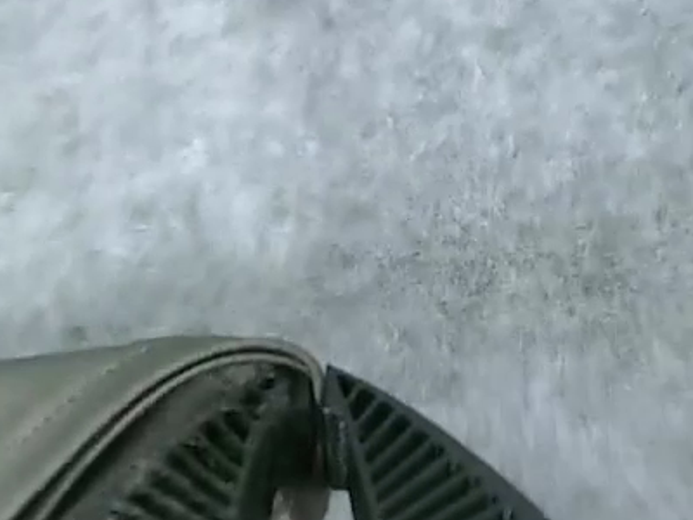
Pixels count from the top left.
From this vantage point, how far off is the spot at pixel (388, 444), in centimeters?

11.7 centimeters, roughly.

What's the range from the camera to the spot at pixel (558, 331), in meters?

0.181 meters from the camera.

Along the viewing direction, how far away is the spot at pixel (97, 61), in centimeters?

Estimated at 19.7 centimeters.

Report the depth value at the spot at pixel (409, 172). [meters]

Its depth is about 0.188 meters.

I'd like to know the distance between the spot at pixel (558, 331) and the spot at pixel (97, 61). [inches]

It's about 5.1 inches.

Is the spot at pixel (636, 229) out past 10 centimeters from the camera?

yes

